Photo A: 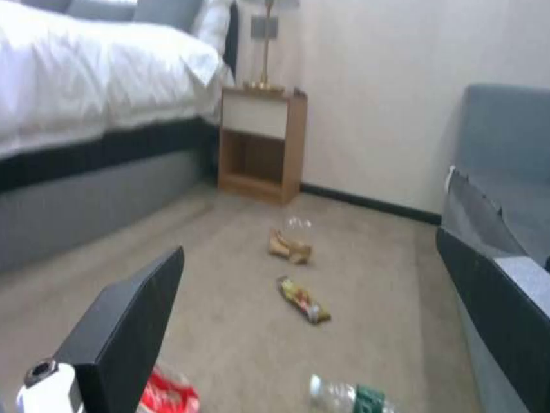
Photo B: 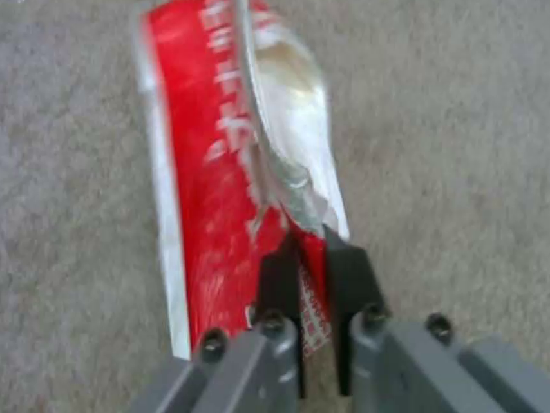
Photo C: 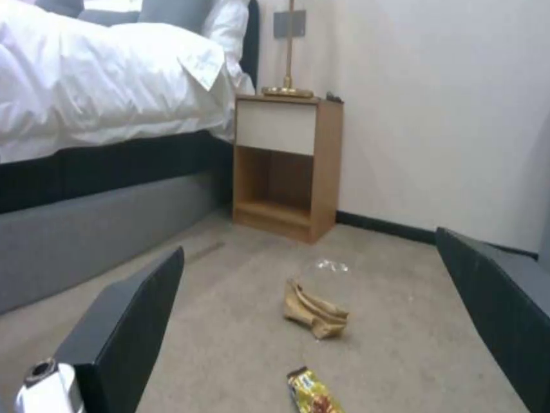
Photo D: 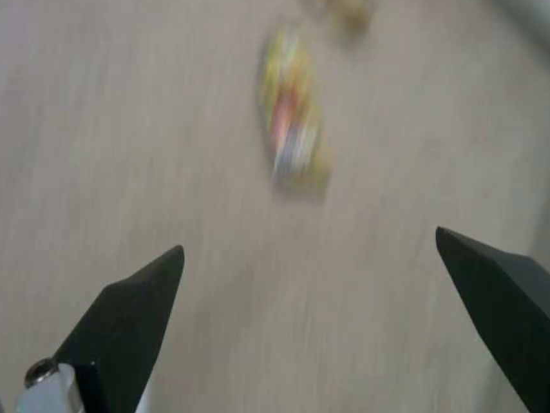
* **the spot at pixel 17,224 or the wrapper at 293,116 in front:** The spot at pixel 17,224
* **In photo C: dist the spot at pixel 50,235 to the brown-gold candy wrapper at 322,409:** 75.9 centimeters
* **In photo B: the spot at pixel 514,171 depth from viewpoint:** 17.9 centimeters
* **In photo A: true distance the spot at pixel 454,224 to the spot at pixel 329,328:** 58.9 centimeters
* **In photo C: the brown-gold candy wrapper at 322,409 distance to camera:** 55.4 centimeters
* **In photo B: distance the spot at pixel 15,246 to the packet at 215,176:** 9.5 centimeters
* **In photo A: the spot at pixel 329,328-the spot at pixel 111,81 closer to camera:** The spot at pixel 329,328
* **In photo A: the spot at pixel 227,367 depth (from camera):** 71.3 centimeters
